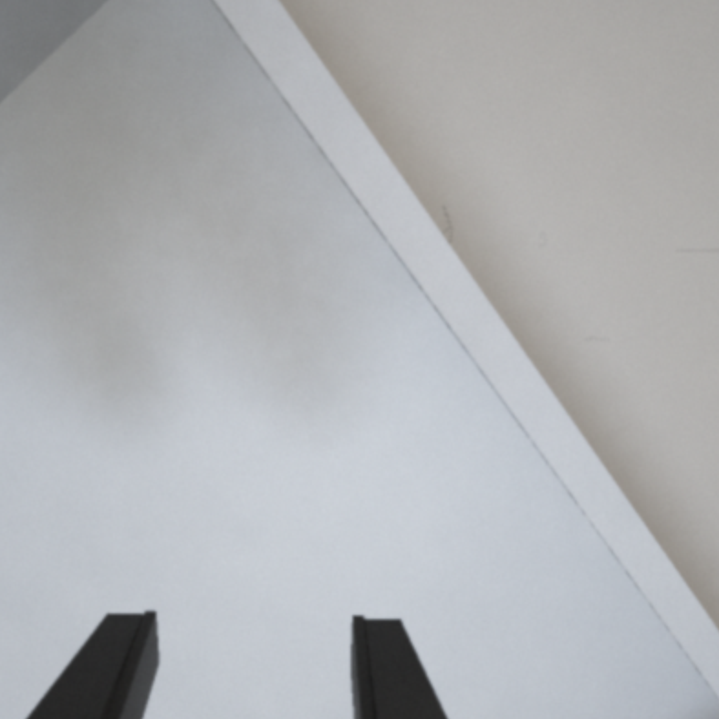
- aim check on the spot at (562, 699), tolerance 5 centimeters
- Nope.
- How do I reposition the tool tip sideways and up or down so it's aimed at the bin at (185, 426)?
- Go 2.3 centimeters to the left and 2.1 centimeters up.
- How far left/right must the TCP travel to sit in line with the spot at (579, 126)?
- My estimate is 7.2 centimeters to the right.
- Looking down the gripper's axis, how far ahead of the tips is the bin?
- 6.3 centimeters in the pointing direction.
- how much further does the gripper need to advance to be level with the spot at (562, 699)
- About 6.5 centimeters along the axis.
